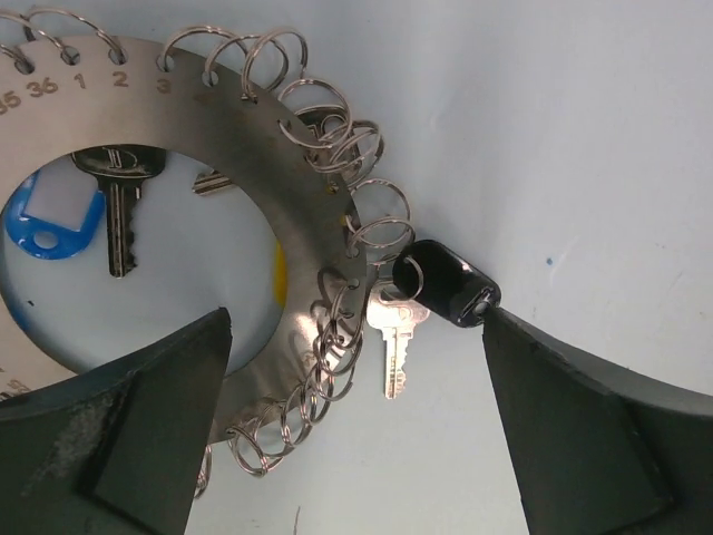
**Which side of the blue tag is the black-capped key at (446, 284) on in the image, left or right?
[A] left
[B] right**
[B]

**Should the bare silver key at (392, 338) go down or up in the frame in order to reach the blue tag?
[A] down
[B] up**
[B]

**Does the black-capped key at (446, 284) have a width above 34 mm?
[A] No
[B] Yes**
[A]

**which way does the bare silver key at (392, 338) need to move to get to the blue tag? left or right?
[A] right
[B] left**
[B]

